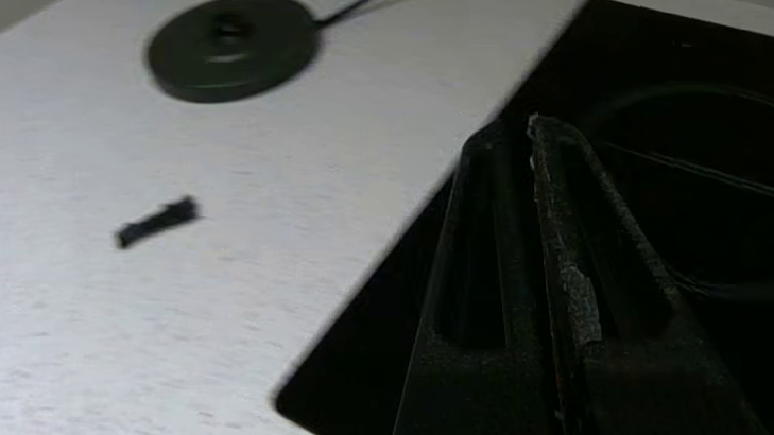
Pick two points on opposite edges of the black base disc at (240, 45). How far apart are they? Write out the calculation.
Real size ≈ 13.0 cm
Endpoints: (151, 71), (315, 24)
Size in the image = √((315 - 151)² + (71 - 24)²) = 171 px
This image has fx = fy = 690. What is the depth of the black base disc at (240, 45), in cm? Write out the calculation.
Depth = focal length × real size / size in the image = 690 × 13.0 / 171 = 52.5 cm
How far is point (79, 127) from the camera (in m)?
0.503
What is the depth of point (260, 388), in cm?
34.7
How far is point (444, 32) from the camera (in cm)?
57.1
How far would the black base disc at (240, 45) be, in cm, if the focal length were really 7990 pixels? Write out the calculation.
Depth = focal length × real size / size in the image = 7990 × 13.0 / 171 = 607.4 cm
